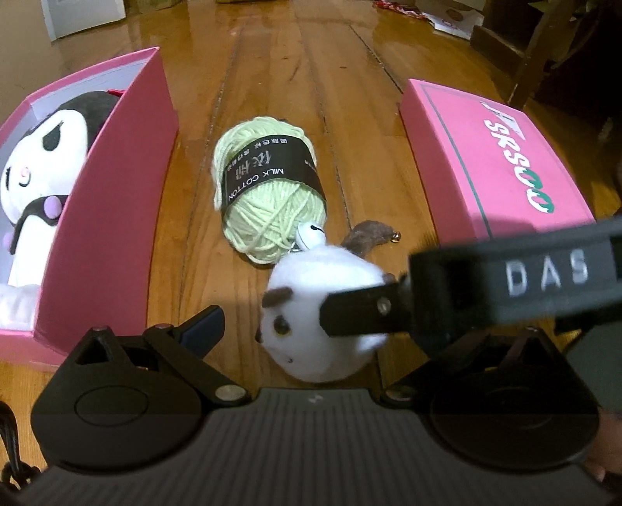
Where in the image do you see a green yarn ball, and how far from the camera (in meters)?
(268,187), 0.169 meters

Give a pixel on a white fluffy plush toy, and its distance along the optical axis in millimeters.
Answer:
(311,299), 136 millimeters

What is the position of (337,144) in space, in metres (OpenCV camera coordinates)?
(0.026, -0.110, 0.311)

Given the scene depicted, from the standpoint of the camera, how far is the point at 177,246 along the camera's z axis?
0.734ft

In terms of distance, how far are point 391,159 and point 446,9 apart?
4.219ft

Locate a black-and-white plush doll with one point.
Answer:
[42,164]

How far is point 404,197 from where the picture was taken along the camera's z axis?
0.276 m

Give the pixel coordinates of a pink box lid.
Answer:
(497, 164)

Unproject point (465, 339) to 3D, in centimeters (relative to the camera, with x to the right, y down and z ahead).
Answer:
(5.1, 3.2, 8.6)

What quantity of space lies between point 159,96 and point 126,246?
0.540 ft

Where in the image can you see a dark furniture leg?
(536,51)

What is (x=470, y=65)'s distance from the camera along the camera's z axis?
58.0cm

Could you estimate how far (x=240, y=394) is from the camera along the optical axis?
2.43 inches

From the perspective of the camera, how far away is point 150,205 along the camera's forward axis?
220 millimetres

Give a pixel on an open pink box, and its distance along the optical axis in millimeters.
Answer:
(104,202), 141 millimeters

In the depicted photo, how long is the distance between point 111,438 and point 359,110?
0.398 metres

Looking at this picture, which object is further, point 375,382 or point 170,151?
point 170,151

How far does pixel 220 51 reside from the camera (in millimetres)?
459

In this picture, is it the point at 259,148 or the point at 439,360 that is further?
the point at 259,148

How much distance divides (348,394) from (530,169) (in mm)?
309

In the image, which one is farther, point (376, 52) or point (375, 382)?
point (376, 52)

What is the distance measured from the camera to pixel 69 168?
0.444 feet

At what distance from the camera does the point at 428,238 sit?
9.89 inches
